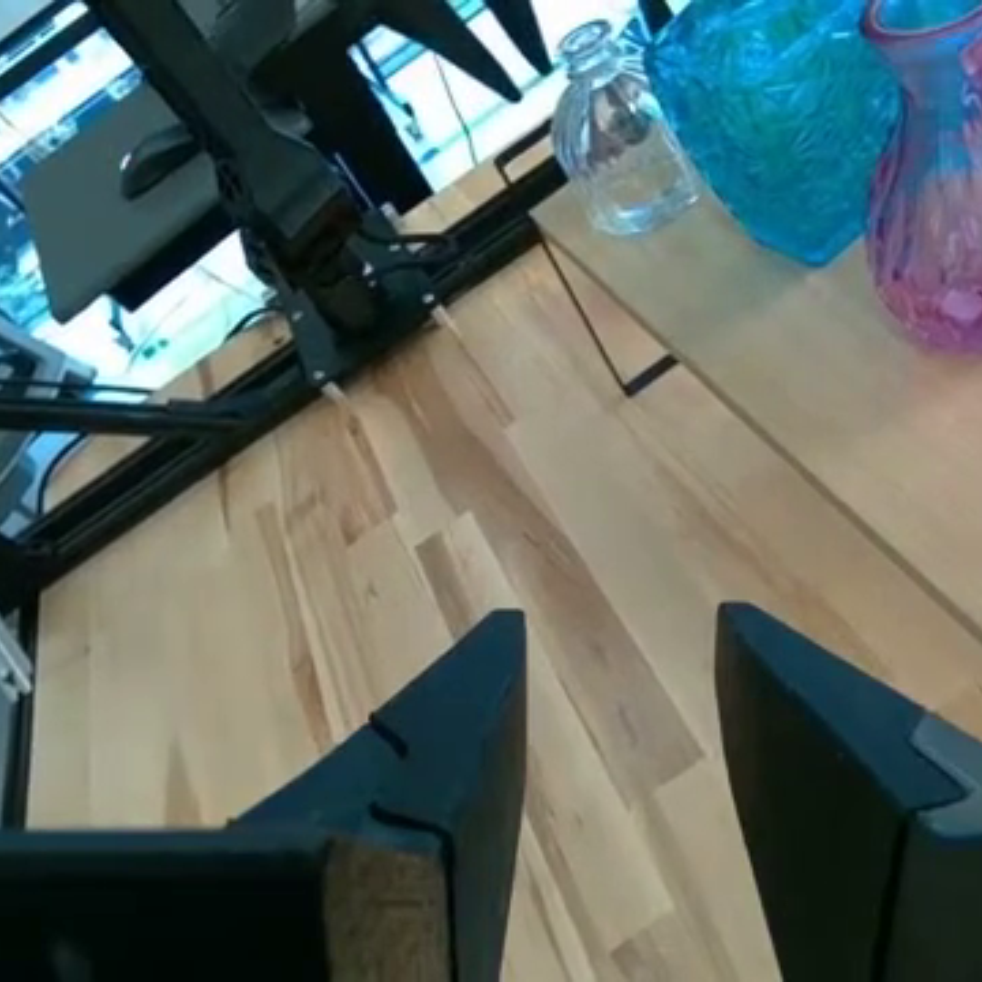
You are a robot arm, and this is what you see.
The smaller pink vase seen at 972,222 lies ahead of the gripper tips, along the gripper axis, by 16.7 centimetres.
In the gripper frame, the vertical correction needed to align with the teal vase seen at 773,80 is 8.1 centimetres up.
